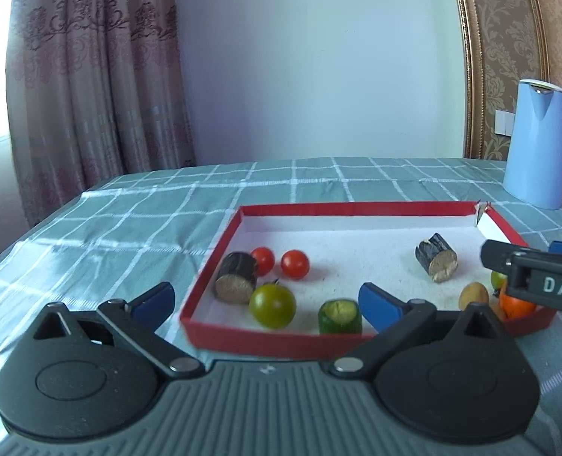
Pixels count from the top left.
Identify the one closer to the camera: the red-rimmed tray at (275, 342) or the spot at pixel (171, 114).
The red-rimmed tray at (275, 342)

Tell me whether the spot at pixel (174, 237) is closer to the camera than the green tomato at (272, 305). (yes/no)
No

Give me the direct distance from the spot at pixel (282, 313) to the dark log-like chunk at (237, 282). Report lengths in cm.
4.9cm

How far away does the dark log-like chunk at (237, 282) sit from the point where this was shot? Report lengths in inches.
8.7in

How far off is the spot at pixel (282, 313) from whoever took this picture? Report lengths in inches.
7.6in

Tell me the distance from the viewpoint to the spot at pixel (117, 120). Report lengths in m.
0.855m

